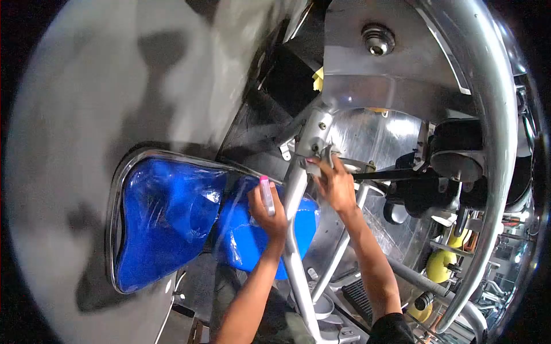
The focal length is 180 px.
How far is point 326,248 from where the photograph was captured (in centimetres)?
116.6

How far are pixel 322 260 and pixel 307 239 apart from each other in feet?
2.104

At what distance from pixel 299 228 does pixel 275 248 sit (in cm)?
31.5

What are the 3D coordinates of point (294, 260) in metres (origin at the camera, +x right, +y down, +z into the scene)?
(0.053, 0.229, 0.440)

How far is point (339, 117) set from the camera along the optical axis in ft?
3.787

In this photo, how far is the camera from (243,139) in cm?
103.2

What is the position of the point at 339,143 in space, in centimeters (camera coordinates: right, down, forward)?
(45.6, -23.7, 118.0)

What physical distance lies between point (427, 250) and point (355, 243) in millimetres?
2290

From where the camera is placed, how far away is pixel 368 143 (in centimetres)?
123.2

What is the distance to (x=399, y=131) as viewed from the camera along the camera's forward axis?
1.278 meters

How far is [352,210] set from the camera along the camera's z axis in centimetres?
35.7

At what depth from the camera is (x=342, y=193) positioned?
0.364 m

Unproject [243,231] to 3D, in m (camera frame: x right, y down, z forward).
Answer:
(-0.117, 0.204, 0.624)

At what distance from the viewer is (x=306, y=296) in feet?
1.485

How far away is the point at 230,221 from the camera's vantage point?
0.624m
